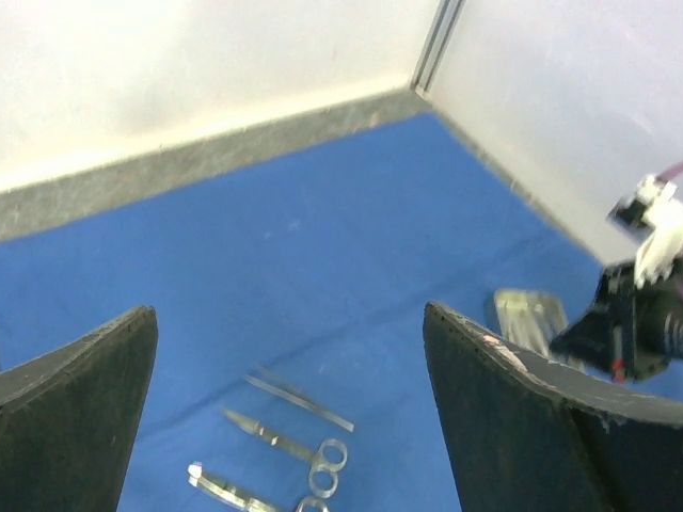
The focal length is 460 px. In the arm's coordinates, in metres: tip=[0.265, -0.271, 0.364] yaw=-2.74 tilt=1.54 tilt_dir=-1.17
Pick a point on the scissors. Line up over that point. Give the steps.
Scissors: pixel (319, 464)
Going straight down, the gripper lands at: (246, 506)
Gap right in the picture ≈ 0.070 m
Gap up in the picture ≈ 0.039 m
Picture right, in the arm's axes = (cos(yaw), sin(yaw)) = (cos(-2.74), sin(-2.74)) = (-0.920, -0.391)
Picture up, in the arm's axes = (-sin(yaw), cos(yaw)) = (0.391, -0.920)
Move = gap right × picture right + gap up × picture up = 0.070 × (-0.920, -0.391) + 0.039 × (0.391, -0.920) = (-0.049, -0.063) m
Target = tip + move = (0.265, -0.271) + (-0.049, -0.063) = (0.216, -0.334) m
Distance to move = √((-0.049)² + (-0.063)²) = 0.080 m
Lined up already (within 0.02 m)? 0.080 ≥ 0.02, so no
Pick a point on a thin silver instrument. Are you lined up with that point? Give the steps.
Thin silver instrument: pixel (282, 389)
Going straight down, the gripper lands at: (246, 506)
Gap right in the picture ≈ 0.032 m
Gap up in the picture ≈ 0.113 m
Picture right, in the arm's axes = (cos(yaw), sin(yaw)) = (cos(-2.74), sin(-2.74)) = (-0.920, -0.391)
Picture up, in the arm's axes = (-sin(yaw), cos(yaw)) = (0.391, -0.920)
Move = gap right × picture right + gap up × picture up = 0.032 × (-0.920, -0.391) + 0.113 × (0.391, -0.920) = (0.015, -0.116) m
Target = tip + move = (0.265, -0.271) + (0.015, -0.116) = (0.280, -0.387) m
Distance to move = √(0.015² + (-0.116)²) = 0.117 m
Lined up (within 0.02 m)? 0.117 ≥ 0.02, so no
